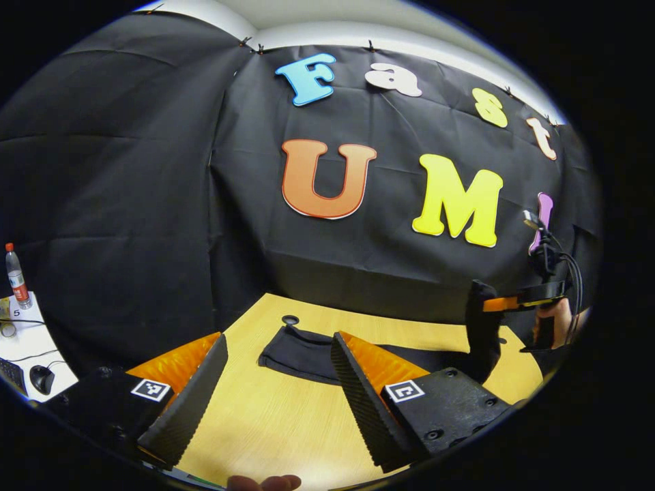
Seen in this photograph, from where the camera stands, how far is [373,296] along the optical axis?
71.8 centimetres

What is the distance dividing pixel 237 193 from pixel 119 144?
0.48m

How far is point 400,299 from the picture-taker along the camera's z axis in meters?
0.71

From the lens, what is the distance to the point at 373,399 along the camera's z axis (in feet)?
0.23

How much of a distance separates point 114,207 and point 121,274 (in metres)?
0.25

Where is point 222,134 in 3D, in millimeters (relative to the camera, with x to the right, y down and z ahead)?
(-362, -475, 640)

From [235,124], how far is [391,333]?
98.0cm

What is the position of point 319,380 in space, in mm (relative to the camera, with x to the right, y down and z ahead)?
(-1, 308, 365)

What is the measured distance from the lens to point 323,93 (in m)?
0.62

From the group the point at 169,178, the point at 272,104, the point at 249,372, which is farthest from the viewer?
the point at 272,104

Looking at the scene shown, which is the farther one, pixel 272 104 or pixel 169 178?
pixel 272 104

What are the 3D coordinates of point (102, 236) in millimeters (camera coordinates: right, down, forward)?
(-676, -37, 394)

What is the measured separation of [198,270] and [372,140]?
2.631 ft

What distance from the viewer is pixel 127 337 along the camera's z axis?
0.46 metres

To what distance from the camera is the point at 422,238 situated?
0.66 meters

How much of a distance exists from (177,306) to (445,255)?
3.132 ft

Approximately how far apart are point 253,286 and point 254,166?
506mm

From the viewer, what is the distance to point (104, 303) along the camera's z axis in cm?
40.6

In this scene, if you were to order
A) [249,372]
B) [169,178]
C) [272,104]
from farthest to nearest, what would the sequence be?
[272,104], [169,178], [249,372]

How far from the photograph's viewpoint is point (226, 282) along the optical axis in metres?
0.76

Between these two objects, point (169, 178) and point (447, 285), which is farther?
point (447, 285)

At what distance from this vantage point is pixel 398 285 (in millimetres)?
691

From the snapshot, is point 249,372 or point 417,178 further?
point 417,178
